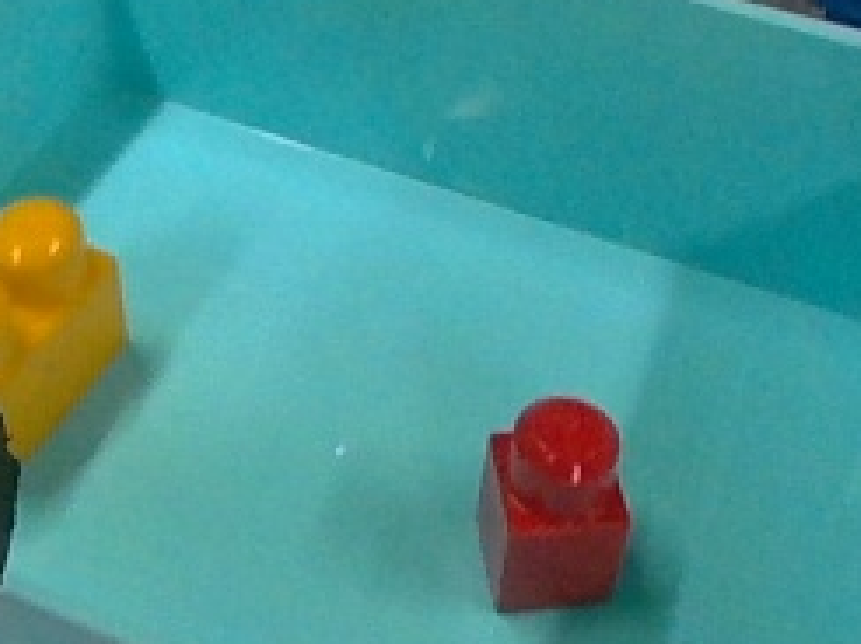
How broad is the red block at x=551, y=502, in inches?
1.4
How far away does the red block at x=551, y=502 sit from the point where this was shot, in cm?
33.3
